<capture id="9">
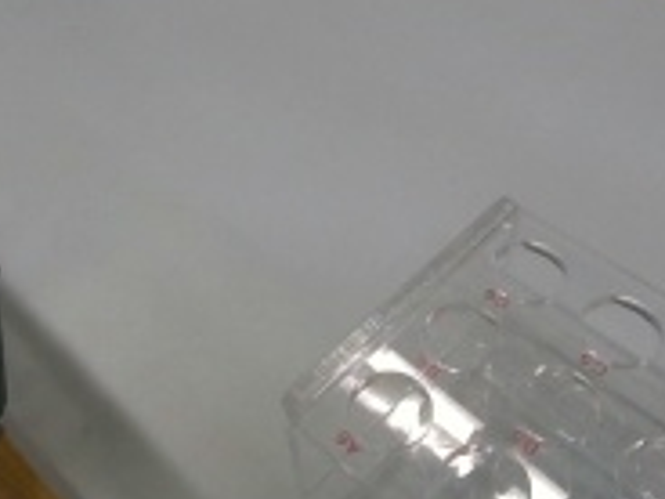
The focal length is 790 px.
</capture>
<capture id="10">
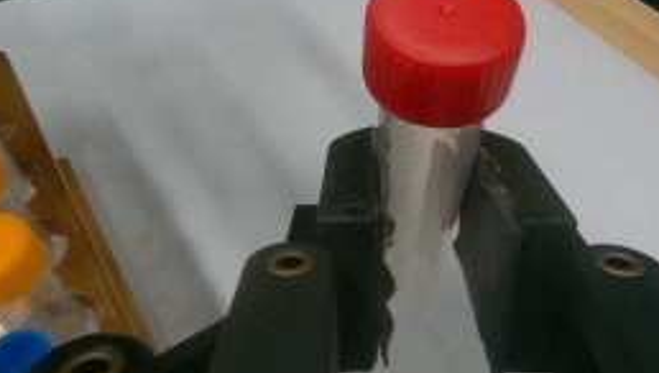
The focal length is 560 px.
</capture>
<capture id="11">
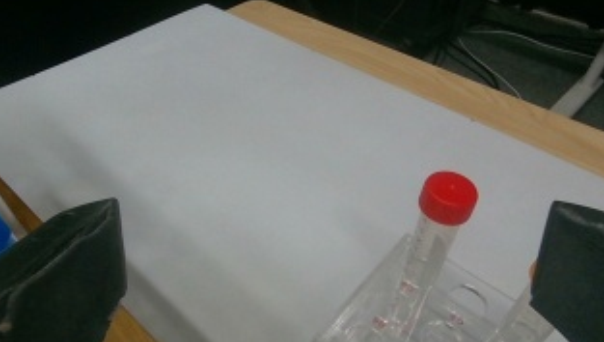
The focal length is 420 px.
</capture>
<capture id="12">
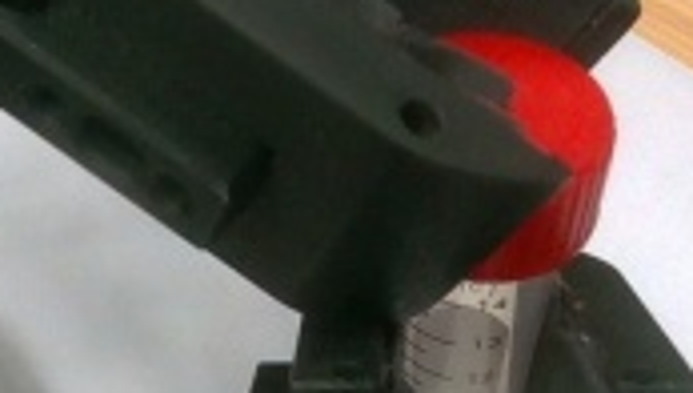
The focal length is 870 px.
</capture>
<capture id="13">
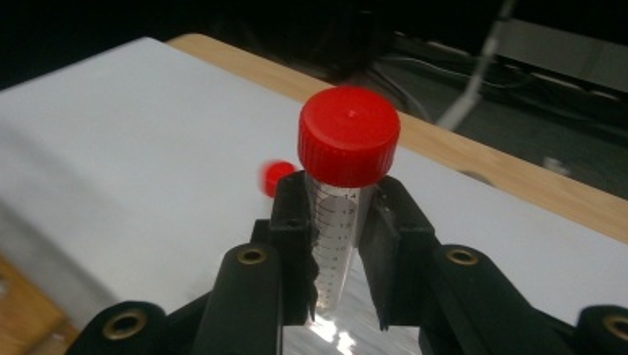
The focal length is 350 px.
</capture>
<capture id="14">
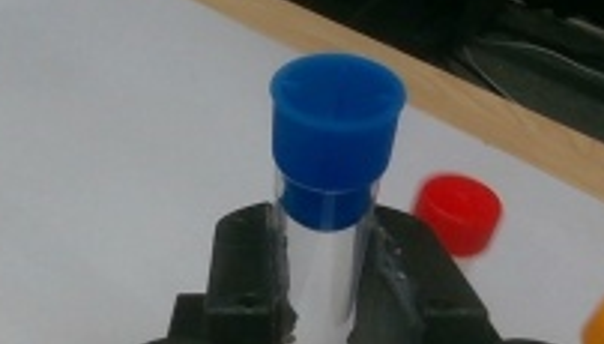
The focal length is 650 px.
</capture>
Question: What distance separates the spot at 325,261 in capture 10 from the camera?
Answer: About 72 mm.

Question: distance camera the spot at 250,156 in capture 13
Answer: 388 mm or so.

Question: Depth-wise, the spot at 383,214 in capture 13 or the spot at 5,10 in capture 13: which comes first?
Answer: The spot at 383,214 in capture 13 is nearer.

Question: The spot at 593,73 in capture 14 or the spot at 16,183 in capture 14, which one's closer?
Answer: The spot at 16,183 in capture 14, I think.

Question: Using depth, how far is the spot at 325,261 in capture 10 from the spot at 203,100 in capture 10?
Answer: ~285 mm

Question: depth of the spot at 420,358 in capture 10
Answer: About 246 mm from the camera.

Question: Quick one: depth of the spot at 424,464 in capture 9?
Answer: I'd estimate 157 mm.

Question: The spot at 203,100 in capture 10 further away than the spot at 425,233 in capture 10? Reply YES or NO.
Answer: YES.

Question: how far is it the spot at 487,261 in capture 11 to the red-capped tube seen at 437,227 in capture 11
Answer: Straight line: 148 mm.

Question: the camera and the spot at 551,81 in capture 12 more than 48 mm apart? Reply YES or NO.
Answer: YES.

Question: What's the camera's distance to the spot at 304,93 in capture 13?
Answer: I'd say 527 mm.

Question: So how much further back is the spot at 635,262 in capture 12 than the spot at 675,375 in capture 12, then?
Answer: By about 230 mm.

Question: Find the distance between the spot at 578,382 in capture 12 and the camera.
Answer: About 95 mm.

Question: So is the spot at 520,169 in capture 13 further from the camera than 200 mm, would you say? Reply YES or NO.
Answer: YES.

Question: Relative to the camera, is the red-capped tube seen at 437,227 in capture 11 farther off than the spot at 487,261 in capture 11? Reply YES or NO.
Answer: NO.

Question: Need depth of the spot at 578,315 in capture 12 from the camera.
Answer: That's 104 mm.

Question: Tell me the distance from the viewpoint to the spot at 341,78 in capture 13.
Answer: About 1769 mm.

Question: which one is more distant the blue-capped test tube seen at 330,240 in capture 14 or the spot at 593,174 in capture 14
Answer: The spot at 593,174 in capture 14, I'd say.

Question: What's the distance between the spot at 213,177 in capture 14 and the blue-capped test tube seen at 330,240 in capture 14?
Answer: Approximately 285 mm.

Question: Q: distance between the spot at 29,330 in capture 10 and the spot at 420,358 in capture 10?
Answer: Roughly 164 mm.

